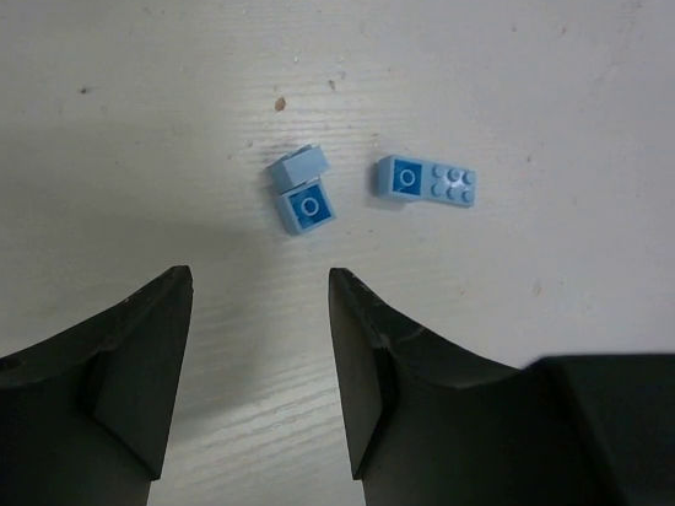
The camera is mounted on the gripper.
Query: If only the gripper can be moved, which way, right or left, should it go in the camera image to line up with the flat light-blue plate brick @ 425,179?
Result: right
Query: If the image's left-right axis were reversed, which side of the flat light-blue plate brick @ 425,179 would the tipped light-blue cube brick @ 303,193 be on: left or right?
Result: right
